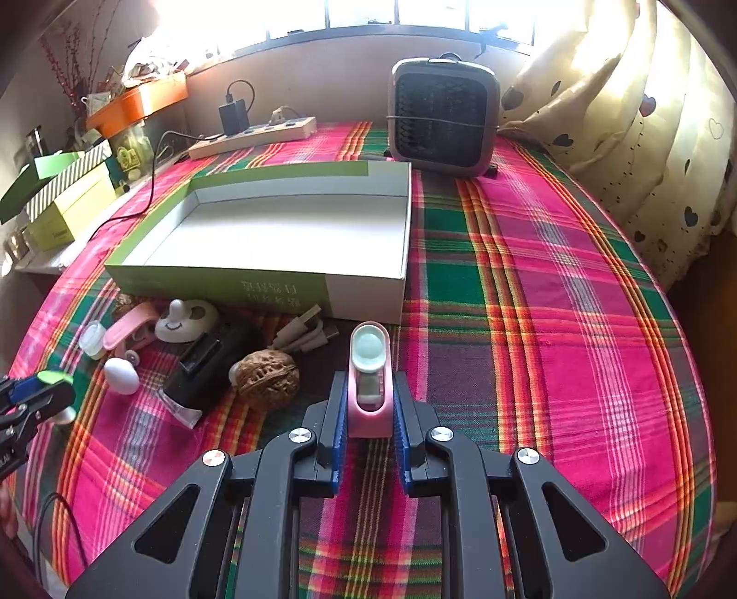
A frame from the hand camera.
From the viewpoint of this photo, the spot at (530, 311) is 15.9 cm away.
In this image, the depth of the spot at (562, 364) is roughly 13.4 cm.
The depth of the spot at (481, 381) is 13.3 cm.
